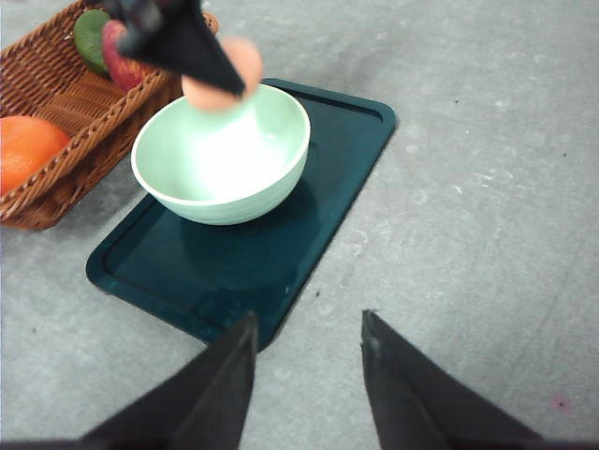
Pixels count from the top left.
depth reading for the spot at pixel (x=211, y=115)	14.0 inches.
proximity winner the spot at pixel (x=116, y=154) vs the spot at pixel (x=421, y=431)	The spot at pixel (x=421, y=431).
distant one of the spot at pixel (x=71, y=35), the spot at pixel (x=82, y=275)	The spot at pixel (x=71, y=35).
the spot at pixel (x=366, y=285) depth	11.8 inches.
the spot at pixel (x=400, y=17) observed depth	20.1 inches.
